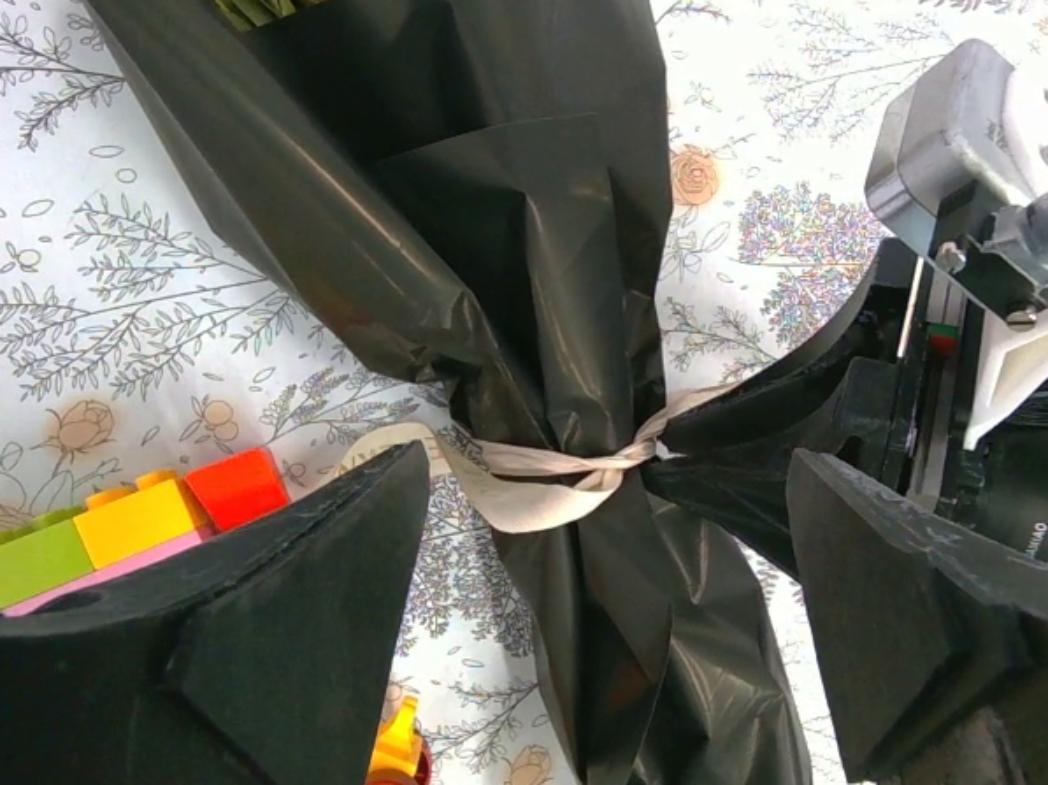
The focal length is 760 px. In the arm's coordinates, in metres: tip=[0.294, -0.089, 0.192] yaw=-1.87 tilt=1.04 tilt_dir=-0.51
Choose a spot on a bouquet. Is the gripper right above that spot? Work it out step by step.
Bouquet: pixel (399, 93)
Going straight down, the gripper lands at: (495, 472)
Gap right in the image ≈ -0.039 m
Gap up in the image ≈ 0.120 m
Image right, in the arm's axes = (cos(yaw), sin(yaw)) = (cos(-1.87), sin(-1.87)) = (-0.295, -0.956)
Image up, in the arm's axes = (-sin(yaw), cos(yaw)) = (0.956, -0.295)
Move = gap right · image right + gap up · image up = -0.039 · (-0.295, -0.956) + 0.120 · (0.956, -0.295) = (0.126, 0.002) m
Target = tip + move = (0.294, -0.089) + (0.126, 0.002) = (0.420, -0.087) m
Length of the move = √(0.126² + 0.002²) = 0.126 m
Lined up (within 0.02 m)? 0.126 ≥ 0.02, so no
